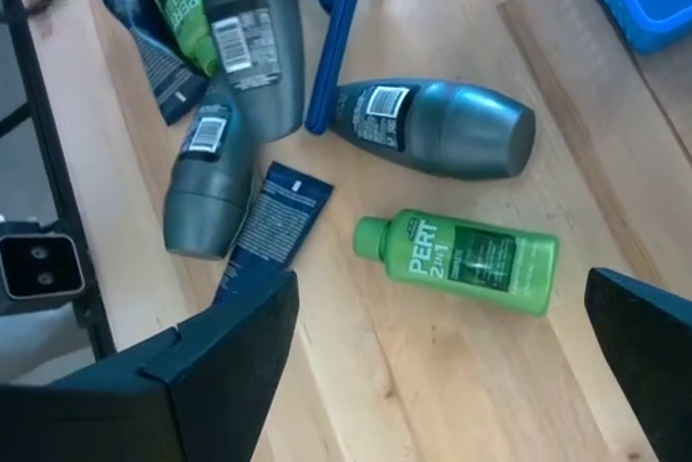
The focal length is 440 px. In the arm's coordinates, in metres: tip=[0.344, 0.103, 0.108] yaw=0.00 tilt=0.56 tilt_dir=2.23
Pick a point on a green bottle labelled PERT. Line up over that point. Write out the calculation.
Green bottle labelled PERT: pixel (462, 260)
Spot straight below the gripper: (510, 277)
Error right in the image ≈ -0.021 m
Error up in the image ≈ 0.008 m
Image right, in the arm's axes = (cos(yaw), sin(yaw)) = (cos(0.00), sin(0.00)) = (1.000, 0.000)
Image up, in the arm's axes = (-sin(yaw), cos(yaw)) = (0.000, 1.000)
Move = error right · image right + error up · image up = -0.021 · (1.000, 0.000) + 0.008 · (0.000, 1.000) = (-0.021, 0.008) m
New position = tip + move = (0.344, 0.103) + (-0.021, 0.008) = (0.323, 0.111) m
Distance to move = √((-0.021)² + 0.008²) = 0.022 m
Already lined up (within 0.02 m)? 0.022 ≥ 0.02, so no
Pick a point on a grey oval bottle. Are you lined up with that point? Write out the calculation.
Grey oval bottle: pixel (427, 123)
Spot straight below the gripper: (510, 277)
Error right in the image ≈ -0.032 m
Error up in the image ≈ 0.069 m
Image right, in the arm's axes = (cos(yaw), sin(yaw)) = (cos(0.00), sin(0.00)) = (1.000, 0.000)
Image up, in the arm's axes = (-sin(yaw), cos(yaw)) = (0.000, 1.000)
Move = error right · image right + error up · image up = -0.032 · (1.000, 0.000) + 0.069 · (0.000, 1.000) = (-0.032, 0.069) m
New position = tip + move = (0.344, 0.103) + (-0.032, 0.069) = (0.312, 0.172) m
Distance to move = √((-0.032)² + 0.069²) = 0.076 m
Lined up (within 0.02 m)? 0.076 ≥ 0.02, so no
